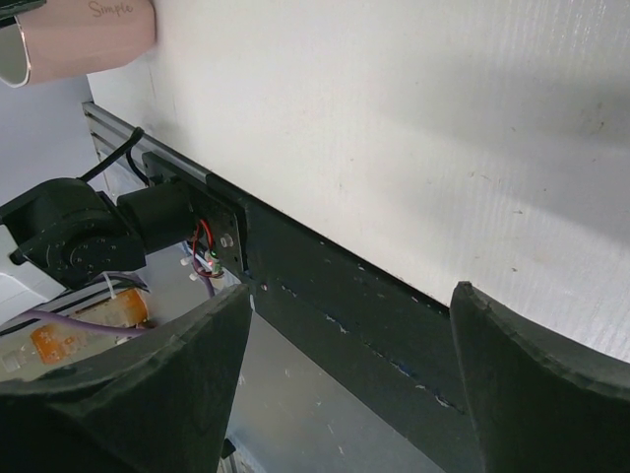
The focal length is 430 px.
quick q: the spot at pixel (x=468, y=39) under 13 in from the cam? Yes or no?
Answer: yes
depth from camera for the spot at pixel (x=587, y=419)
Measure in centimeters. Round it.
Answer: about 6 cm
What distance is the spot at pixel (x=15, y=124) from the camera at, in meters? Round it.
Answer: about 0.61 m
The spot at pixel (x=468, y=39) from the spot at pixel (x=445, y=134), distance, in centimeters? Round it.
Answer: about 4 cm
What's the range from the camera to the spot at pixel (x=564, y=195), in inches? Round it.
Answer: about 6 in
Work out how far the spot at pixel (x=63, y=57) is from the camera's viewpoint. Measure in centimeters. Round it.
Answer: about 34 cm
